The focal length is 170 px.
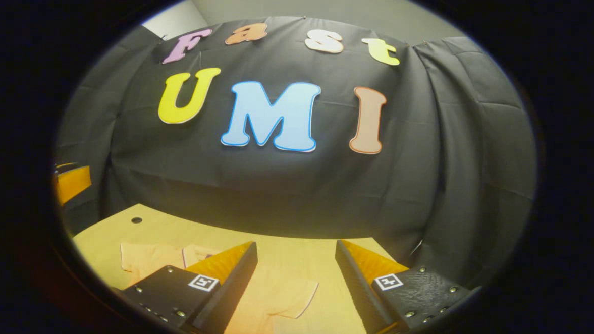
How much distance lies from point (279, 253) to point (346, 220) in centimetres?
29.6

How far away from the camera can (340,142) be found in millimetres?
562

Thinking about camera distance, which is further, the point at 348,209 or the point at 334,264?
the point at 348,209

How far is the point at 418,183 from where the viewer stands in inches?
21.81

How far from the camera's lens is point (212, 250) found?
372mm

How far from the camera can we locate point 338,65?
550mm

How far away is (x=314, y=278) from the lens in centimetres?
33.2

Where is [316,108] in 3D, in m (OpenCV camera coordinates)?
(0.072, -0.245, 0.555)

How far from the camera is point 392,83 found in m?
0.55

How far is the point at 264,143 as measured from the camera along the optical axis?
0.55m

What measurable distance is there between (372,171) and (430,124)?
1.373 ft

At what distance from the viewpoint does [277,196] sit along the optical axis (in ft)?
1.83

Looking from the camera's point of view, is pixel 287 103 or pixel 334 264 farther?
pixel 287 103

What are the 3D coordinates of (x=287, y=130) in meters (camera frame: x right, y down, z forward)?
(-0.033, -0.146, 0.555)

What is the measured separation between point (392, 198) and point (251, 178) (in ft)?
1.84

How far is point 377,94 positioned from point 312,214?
612mm

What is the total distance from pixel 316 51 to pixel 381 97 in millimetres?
372

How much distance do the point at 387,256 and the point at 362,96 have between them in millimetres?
688

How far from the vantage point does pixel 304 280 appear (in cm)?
32.4

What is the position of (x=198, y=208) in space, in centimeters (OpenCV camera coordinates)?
(-39.4, 18.4, 53.9)
